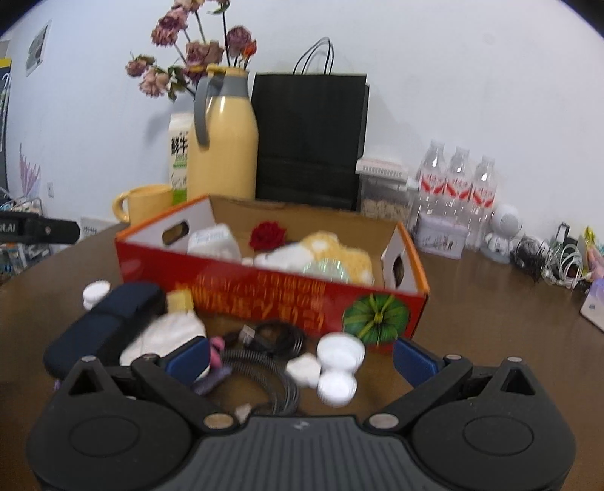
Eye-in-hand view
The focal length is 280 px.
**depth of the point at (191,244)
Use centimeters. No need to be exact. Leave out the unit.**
33

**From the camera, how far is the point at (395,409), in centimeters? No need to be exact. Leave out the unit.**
6

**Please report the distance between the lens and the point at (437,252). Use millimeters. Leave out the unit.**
516

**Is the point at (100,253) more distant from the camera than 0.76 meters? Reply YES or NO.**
NO

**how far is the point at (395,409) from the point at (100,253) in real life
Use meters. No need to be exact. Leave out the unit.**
0.49

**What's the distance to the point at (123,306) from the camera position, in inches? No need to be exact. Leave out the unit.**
8

